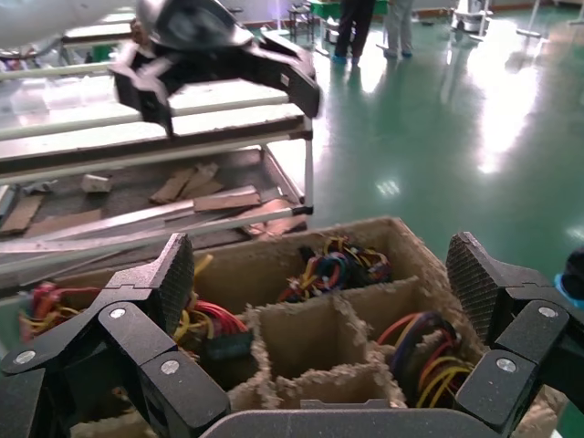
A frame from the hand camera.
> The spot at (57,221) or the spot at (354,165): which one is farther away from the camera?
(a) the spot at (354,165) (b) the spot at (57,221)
(a)
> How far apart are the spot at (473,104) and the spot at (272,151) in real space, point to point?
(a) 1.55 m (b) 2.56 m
(b)
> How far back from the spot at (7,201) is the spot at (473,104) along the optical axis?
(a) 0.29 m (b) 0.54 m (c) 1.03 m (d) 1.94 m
(d)
